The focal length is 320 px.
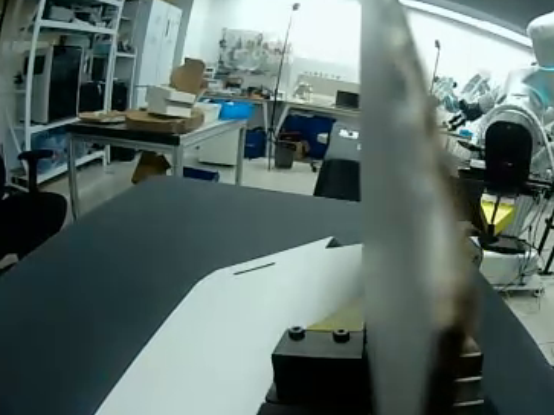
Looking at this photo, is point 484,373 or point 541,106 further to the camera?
point 541,106

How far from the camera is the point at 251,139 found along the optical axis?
411.5 centimetres

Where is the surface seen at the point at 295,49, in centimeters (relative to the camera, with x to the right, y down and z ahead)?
(15.9, -232.7, 438.5)

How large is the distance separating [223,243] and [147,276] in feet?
0.466

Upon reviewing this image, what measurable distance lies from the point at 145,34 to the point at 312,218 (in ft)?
11.936

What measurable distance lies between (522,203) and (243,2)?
4.692 m

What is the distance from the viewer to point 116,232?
48.5cm

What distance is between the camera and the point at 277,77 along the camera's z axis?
4.328m

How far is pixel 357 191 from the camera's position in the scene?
110.0 centimetres

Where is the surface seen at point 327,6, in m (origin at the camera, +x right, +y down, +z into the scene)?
(0.570, -3.008, 4.132)

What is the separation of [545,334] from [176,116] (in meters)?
2.170

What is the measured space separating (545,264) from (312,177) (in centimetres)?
255.7

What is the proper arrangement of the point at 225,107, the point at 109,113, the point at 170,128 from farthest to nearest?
1. the point at 225,107
2. the point at 109,113
3. the point at 170,128

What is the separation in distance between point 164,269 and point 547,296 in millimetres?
2177

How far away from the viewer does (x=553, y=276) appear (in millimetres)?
1631

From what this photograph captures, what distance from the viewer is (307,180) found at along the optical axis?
11.498ft

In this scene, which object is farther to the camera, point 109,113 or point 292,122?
point 292,122

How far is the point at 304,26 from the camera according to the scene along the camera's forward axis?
4271 mm

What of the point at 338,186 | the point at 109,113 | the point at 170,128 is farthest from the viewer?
the point at 109,113

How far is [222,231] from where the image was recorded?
0.533 meters

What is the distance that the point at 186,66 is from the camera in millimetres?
1444

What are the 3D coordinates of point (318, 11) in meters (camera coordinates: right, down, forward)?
(0.440, -2.931, 4.174)

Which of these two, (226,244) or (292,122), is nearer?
(226,244)
